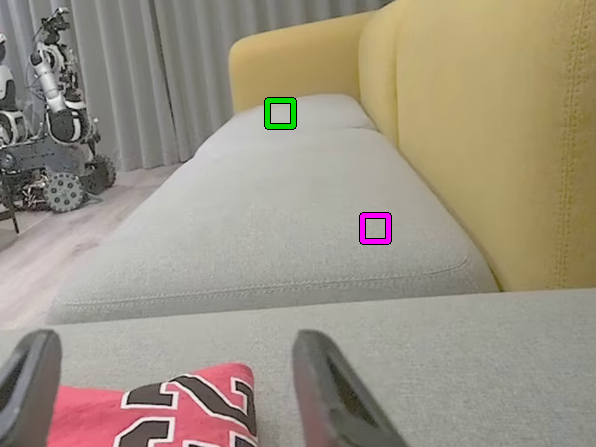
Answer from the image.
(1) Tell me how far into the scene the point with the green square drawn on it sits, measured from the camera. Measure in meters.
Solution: 2.442 m
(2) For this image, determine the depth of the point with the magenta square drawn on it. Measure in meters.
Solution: 0.794 m
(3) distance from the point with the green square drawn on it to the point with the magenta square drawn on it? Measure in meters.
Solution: 1.714 m
